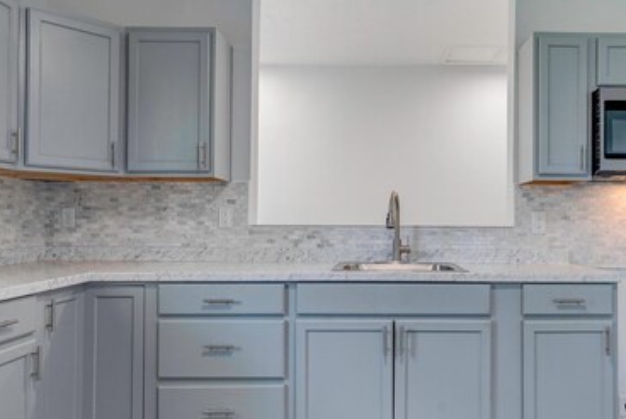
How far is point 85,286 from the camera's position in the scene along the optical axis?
2700 mm

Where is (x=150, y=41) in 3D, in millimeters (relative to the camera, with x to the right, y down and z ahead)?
(-763, -805, 3002)

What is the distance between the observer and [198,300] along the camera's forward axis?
2.66 meters

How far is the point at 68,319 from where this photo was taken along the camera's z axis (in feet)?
8.47

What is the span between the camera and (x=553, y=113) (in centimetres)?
275

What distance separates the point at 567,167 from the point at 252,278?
1.57 m

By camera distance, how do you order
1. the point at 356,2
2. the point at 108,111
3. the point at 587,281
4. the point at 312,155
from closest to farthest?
the point at 587,281 < the point at 108,111 < the point at 356,2 < the point at 312,155

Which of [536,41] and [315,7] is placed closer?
[536,41]

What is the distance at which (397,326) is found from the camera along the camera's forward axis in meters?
2.52

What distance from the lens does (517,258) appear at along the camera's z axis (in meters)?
3.06

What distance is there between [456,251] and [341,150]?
3.27 m

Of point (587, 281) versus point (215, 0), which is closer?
point (587, 281)

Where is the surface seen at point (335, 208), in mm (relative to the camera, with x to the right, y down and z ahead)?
(261, -7, 6248)

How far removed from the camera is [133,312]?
268 centimetres

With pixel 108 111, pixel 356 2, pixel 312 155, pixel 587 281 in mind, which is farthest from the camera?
pixel 312 155

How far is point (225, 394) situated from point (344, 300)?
655mm

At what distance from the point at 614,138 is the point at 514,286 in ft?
2.86

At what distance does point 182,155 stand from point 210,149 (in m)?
0.13

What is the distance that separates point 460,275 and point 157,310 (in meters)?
1.32

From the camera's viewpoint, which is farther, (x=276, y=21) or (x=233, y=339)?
(x=276, y=21)

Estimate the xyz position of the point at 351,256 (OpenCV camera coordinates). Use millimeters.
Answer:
(214, 253, 3179)

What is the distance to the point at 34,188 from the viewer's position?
3.29 meters

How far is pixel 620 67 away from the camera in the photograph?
2698mm
